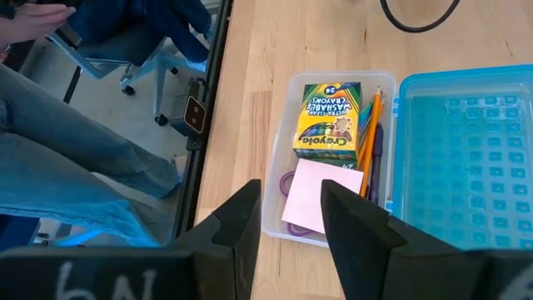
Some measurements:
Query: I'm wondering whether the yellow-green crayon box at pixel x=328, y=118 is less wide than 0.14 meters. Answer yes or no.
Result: yes
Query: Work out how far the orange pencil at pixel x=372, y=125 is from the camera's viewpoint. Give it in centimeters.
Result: Depth: 32.2 centimeters.
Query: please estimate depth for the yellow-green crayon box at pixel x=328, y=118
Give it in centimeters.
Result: It's about 31.9 centimeters away.
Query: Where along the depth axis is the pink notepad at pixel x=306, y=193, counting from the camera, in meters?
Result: About 0.312 meters from the camera.
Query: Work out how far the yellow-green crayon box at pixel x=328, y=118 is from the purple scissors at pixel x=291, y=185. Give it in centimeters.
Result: About 9.1 centimeters apart.
